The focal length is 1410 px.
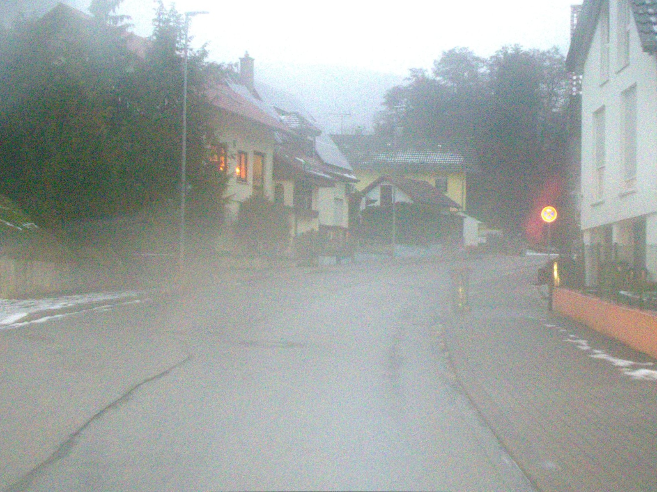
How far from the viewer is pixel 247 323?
22.9 meters

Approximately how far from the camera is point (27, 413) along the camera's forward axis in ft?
37.6

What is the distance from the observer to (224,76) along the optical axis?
154 feet

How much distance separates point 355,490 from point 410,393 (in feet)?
15.0

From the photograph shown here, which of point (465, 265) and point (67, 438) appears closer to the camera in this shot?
point (67, 438)

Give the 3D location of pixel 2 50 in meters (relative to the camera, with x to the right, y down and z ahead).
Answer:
(-7.70, -4.60, 33.16)

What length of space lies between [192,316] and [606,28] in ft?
50.1

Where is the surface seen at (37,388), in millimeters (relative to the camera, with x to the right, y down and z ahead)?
(-2660, 1302, 12885)

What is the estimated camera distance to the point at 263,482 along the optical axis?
8487 millimetres

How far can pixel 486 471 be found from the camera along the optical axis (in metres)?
8.95

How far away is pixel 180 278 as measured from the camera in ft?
137

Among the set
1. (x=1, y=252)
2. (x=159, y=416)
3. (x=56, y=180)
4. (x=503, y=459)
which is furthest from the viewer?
(x=56, y=180)

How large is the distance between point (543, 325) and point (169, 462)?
46.9 ft

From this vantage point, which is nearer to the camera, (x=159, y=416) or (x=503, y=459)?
(x=503, y=459)

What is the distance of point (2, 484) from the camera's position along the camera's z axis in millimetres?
8274

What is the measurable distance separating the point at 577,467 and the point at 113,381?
5.71 meters

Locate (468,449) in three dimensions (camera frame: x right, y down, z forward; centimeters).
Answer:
(99, 144, 999)

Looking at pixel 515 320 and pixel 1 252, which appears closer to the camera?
pixel 515 320

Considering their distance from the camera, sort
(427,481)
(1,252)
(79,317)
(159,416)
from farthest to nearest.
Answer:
(1,252) > (79,317) > (159,416) > (427,481)

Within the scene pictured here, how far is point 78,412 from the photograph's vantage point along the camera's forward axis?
37.1 feet

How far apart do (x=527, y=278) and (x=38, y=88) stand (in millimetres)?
28777

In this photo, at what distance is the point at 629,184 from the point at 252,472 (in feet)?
79.6

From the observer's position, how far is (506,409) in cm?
1198
